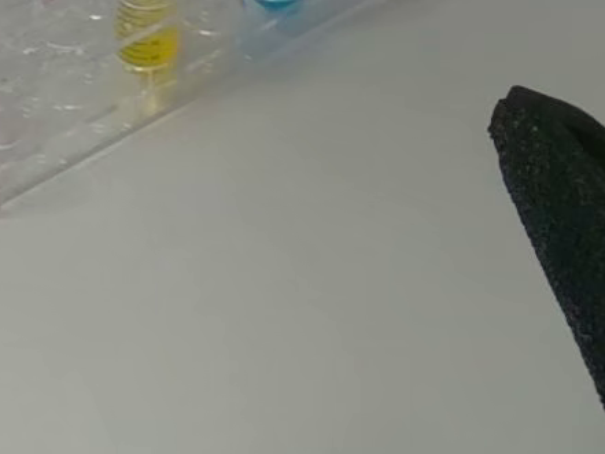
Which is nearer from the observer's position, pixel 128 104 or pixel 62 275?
pixel 62 275

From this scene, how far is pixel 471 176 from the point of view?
42.1 cm

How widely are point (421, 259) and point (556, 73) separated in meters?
0.129

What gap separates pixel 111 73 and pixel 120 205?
0.198 ft

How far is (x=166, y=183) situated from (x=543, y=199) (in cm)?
28.8

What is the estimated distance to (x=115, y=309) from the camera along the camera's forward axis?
0.360 m

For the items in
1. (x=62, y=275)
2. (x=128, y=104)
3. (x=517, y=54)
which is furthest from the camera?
(x=517, y=54)

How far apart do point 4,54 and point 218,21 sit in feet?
0.333

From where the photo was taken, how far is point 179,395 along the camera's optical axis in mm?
347

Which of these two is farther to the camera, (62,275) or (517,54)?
(517,54)

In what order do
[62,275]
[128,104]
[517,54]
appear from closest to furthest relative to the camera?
[62,275], [128,104], [517,54]

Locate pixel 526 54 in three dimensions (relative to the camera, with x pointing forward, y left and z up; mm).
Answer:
(462, -105, 85)

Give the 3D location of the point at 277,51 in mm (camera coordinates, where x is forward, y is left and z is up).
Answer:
(438, 13, 86)

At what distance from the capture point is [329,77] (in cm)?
43.6

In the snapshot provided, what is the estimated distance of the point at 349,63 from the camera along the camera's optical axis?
0.443 meters

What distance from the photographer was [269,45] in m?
0.435

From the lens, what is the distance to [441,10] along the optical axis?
0.470 m

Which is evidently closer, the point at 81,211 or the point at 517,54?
the point at 81,211

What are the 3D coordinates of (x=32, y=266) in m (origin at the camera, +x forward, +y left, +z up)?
(0.361, 0.113, -0.017)

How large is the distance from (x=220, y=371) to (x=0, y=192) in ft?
0.393

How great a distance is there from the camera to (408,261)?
39.4 cm

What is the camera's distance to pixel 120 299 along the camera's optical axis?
362 millimetres

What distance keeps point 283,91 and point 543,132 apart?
12.46 inches
